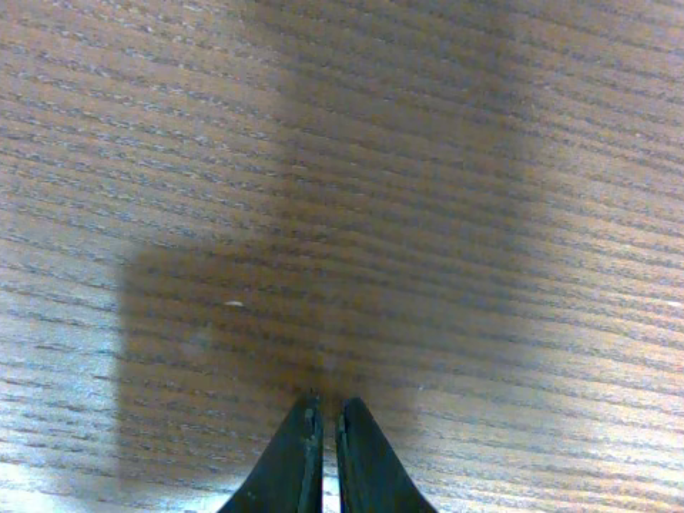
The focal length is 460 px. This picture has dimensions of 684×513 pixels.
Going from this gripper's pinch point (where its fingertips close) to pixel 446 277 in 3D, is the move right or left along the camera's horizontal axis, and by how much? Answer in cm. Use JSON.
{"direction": "right", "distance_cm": 2.6}

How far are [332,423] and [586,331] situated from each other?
0.062 m

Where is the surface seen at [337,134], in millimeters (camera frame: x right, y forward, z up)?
(-1, 94, 25)

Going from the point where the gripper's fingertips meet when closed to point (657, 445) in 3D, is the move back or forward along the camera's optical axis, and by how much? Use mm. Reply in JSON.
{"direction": "forward", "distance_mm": 18}

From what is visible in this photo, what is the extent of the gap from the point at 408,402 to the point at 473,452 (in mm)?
20

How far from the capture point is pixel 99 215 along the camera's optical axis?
8.7 centimetres

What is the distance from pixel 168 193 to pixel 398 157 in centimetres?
4.7

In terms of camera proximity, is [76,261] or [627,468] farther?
[627,468]

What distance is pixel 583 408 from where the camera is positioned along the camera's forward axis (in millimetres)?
109

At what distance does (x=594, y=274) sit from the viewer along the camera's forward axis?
0.350 feet

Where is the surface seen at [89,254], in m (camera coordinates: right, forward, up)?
(-0.049, 0.087, 0.000)

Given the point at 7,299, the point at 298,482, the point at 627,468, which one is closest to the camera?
the point at 298,482

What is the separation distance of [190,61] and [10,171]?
39 mm

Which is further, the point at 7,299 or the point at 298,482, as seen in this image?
the point at 7,299

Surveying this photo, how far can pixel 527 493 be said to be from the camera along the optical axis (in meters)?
0.108

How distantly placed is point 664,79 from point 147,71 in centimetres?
11.2

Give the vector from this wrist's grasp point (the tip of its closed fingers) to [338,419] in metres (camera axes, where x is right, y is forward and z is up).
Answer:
(0.003, 0.003, -0.001)

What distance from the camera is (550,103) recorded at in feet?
0.333

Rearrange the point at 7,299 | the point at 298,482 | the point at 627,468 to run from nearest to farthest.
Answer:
the point at 298,482 < the point at 7,299 < the point at 627,468

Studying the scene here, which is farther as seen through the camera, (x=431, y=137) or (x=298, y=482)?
(x=431, y=137)

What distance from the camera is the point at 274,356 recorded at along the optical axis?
9.5 centimetres

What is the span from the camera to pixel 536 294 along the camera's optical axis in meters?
0.104

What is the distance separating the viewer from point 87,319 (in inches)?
3.47

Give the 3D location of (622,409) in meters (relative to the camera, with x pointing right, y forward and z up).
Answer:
(0.066, 0.111, -0.036)

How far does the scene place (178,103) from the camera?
3.47 inches

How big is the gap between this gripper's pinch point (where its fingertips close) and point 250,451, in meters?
0.017

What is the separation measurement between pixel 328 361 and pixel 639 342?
0.243 ft
